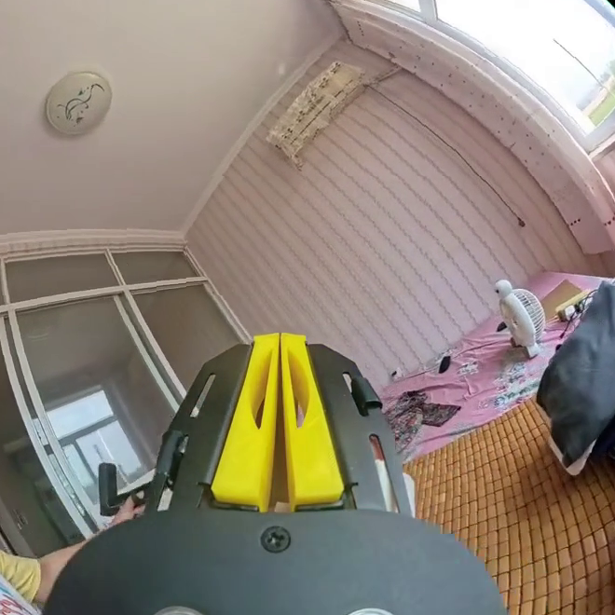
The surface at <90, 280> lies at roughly 177.4 cm from the camera.
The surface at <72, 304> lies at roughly 157.5 cm from the camera.
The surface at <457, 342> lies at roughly 170.9 cm from the camera.
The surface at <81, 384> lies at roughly 133.8 cm from the camera.
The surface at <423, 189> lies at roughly 174.4 cm from the camera.
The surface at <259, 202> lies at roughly 228.5 cm from the camera.
